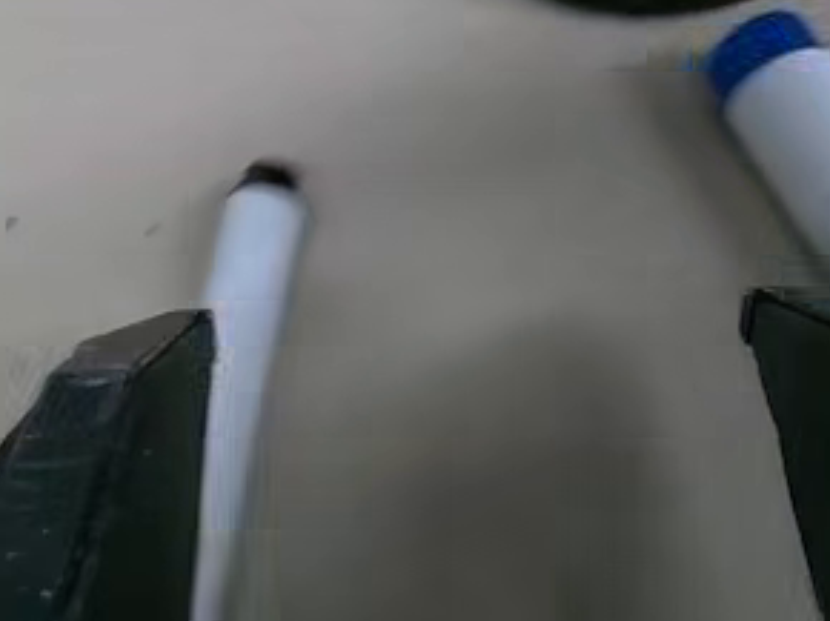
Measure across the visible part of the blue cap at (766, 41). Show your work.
True size ≈ 1.3 cm
Edge pixels: (709, 77), (802, 20)
Size in pixels = √((802 - 709)² + (77 - 20)²) = 109 px
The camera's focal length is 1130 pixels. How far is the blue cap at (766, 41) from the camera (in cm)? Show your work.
Distance from the camera = focal length · true size / size in pixels = 1130 · 1.3 / 109 = 13.5 cm
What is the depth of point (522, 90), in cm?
14.7
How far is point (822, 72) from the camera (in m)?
0.13
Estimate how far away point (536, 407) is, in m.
0.12
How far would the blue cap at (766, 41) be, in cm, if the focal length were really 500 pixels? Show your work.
Distance from the camera = focal length · true size / size in pixels = 500 · 1.3 / 109 = 6.0 cm
